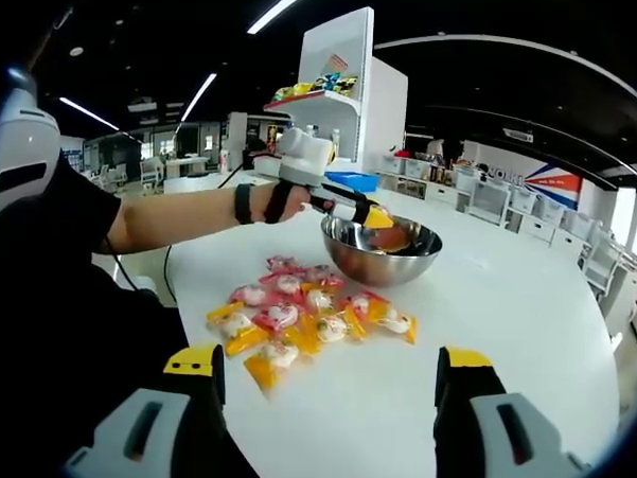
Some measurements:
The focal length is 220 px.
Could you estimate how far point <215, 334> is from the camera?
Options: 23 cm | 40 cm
23 cm
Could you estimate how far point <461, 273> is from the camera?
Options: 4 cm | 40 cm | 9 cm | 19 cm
40 cm
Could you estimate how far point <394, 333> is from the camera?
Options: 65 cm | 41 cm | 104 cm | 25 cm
25 cm
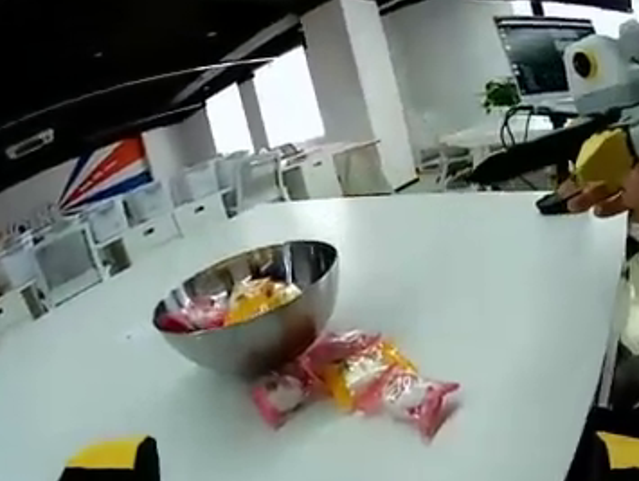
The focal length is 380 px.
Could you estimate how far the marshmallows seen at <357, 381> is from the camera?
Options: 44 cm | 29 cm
29 cm
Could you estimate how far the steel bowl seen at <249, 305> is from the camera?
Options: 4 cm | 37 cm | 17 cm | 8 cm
37 cm
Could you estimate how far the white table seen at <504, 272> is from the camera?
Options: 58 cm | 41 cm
41 cm
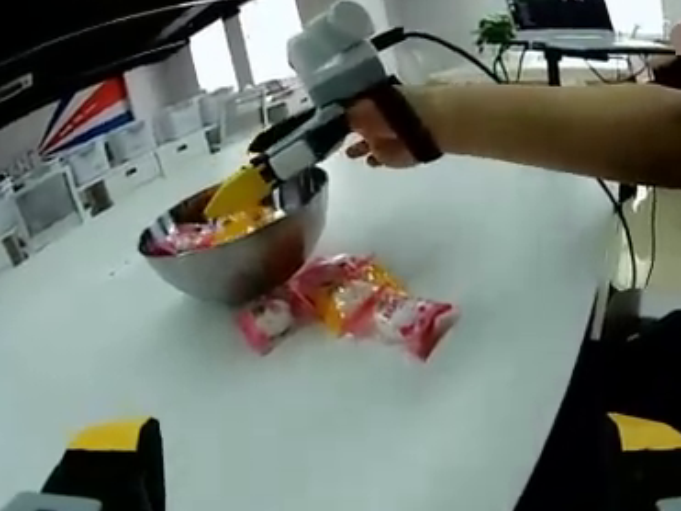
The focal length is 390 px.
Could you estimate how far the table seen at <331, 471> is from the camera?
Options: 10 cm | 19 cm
19 cm
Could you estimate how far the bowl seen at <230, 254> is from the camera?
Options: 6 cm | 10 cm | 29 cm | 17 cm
29 cm
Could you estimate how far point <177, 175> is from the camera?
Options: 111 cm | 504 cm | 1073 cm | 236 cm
111 cm
